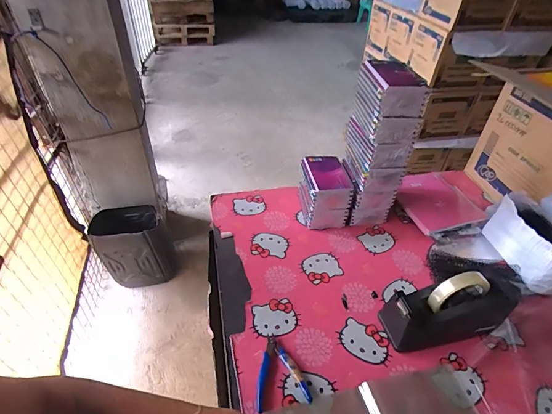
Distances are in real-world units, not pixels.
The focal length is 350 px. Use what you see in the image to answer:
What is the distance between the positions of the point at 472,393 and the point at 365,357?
169mm

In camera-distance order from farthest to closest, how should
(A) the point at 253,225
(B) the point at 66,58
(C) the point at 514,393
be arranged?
(B) the point at 66,58 > (A) the point at 253,225 > (C) the point at 514,393

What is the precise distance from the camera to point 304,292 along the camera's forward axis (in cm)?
68.1

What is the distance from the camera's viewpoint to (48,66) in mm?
1209

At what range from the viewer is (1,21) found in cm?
109.4

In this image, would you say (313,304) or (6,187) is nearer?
(313,304)

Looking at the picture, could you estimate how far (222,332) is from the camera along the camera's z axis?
0.614 metres

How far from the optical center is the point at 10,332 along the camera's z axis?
3.193 ft

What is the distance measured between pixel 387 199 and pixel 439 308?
0.947 feet

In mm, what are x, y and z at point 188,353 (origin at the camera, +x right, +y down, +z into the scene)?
(-373, 627, 1481)

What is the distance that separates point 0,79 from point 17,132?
0.163 meters

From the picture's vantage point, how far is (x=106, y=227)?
1677 millimetres

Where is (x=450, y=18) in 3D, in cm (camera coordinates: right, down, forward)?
(97.0, -104.9, 192.8)

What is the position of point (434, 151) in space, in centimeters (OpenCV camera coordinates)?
(105.2, -37.1, 230.1)

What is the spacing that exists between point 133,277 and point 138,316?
0.186 meters

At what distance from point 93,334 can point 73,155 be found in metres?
0.784

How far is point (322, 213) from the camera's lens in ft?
2.579

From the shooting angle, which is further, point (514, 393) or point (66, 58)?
point (66, 58)

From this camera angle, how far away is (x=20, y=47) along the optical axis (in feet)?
3.868

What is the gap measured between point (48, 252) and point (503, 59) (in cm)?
238.4

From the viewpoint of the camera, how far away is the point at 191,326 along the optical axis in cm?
158.0

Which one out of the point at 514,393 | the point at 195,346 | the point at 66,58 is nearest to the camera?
the point at 514,393
